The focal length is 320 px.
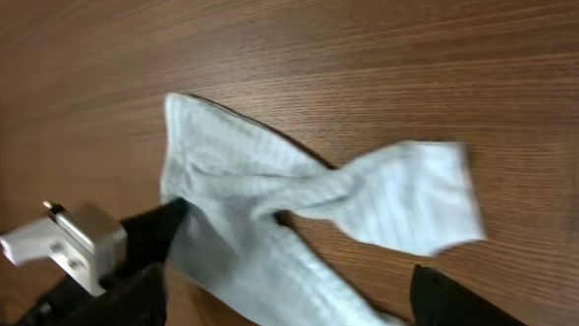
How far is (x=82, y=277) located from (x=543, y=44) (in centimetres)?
33.0

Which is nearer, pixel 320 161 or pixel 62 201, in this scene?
pixel 320 161

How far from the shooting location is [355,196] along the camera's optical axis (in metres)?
0.242

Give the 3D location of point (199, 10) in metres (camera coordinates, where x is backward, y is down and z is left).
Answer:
(-0.302, -0.145, 0.085)

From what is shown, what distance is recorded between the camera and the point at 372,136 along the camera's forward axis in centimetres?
23.1

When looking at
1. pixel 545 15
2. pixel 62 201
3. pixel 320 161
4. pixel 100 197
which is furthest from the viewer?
pixel 62 201

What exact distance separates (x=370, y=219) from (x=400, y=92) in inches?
3.72

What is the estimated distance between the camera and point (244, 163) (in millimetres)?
294

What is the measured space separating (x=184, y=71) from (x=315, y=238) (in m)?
0.207

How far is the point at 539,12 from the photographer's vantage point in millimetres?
175

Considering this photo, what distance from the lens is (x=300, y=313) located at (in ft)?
0.915

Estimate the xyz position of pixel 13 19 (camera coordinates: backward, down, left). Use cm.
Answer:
(-49.5, -22.1, 42.4)

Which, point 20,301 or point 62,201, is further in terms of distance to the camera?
point 20,301

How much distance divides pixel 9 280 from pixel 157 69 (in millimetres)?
585

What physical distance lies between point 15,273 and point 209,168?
557 millimetres

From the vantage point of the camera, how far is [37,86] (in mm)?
479

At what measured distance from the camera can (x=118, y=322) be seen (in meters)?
0.069

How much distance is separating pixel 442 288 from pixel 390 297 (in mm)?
178

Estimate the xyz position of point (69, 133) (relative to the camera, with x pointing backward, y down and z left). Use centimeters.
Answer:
(-44.6, -4.2, 30.6)

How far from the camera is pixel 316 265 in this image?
0.266 meters

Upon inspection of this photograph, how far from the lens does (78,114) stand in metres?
0.428

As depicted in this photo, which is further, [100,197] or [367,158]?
[100,197]

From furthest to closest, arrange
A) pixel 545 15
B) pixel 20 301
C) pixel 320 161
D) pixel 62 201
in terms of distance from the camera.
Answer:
1. pixel 20 301
2. pixel 62 201
3. pixel 320 161
4. pixel 545 15
